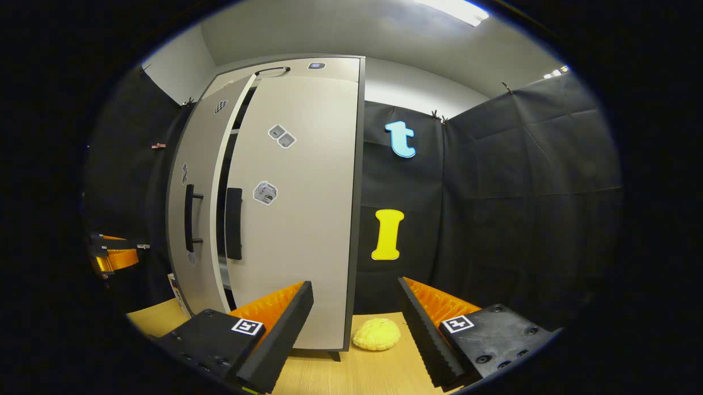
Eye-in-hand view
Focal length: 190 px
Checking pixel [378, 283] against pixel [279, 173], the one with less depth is pixel [279, 173].
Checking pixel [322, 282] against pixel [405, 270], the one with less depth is pixel [322, 282].
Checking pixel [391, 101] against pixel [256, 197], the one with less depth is pixel [256, 197].
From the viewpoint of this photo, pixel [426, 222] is 95.8 centimeters away.
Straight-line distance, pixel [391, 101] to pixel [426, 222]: 98.5 centimeters.
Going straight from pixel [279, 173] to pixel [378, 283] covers 89.6 centimeters.
